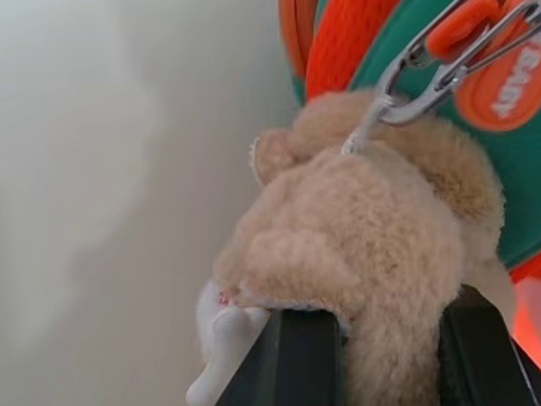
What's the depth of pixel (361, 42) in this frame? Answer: 10.4 cm
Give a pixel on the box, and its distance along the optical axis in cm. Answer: not in the image
